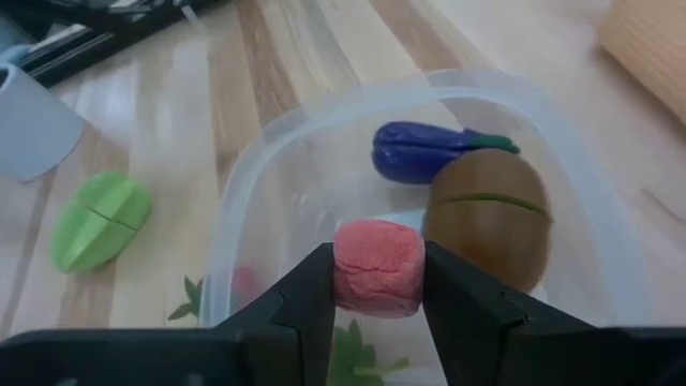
Based on this photo, what's the distance between the point at [21, 325] and the point at [150, 31]?
a. 18.3 centimeters b. 9.2 centimeters c. 36.7 centimeters d. 73.6 centimeters
c. 36.7 centimeters
distance from camera to the point at [585, 100]?
a. 20.5 centimeters b. 10.2 centimeters
a. 20.5 centimeters
In this image, is the point at [72, 167] over 24 centimeters away from the camera?
a. No b. Yes
b. Yes
Where along the depth axis is the point at [667, 53], counting from the camera?
a. 8.9 centimeters b. 17.9 centimeters
b. 17.9 centimeters
Depth reading at the point at [21, 325]?
a. 36.2 centimeters b. 25.1 centimeters c. 17.5 centimeters
b. 25.1 centimeters
From this vantage point, how far off is the point at [150, 31]?
a. 67.5 centimeters b. 45.0 centimeters
b. 45.0 centimeters
